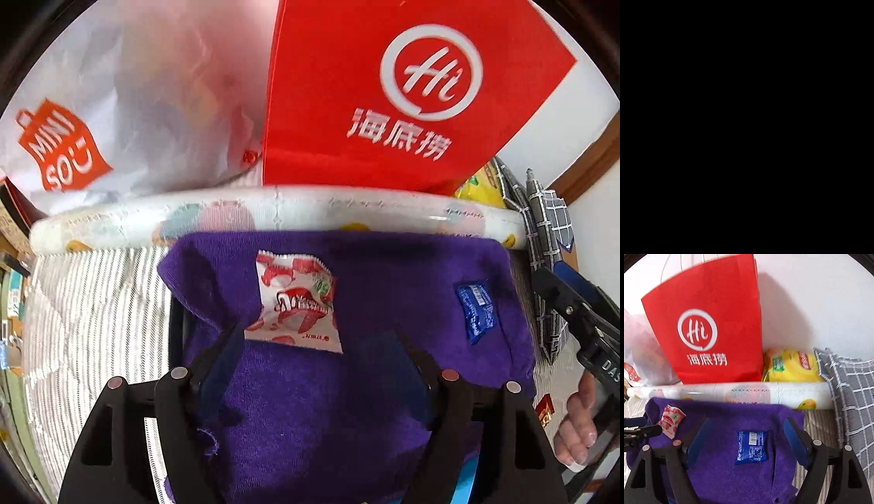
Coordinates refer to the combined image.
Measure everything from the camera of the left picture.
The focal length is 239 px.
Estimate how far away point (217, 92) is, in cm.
14.6
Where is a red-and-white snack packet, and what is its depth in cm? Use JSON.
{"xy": [296, 303], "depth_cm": 15.7}
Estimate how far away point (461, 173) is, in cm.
20.6
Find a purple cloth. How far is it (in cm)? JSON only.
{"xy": [310, 407], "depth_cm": 15.0}
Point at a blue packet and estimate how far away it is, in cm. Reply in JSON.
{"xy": [475, 310], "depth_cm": 19.7}
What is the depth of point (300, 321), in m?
0.157
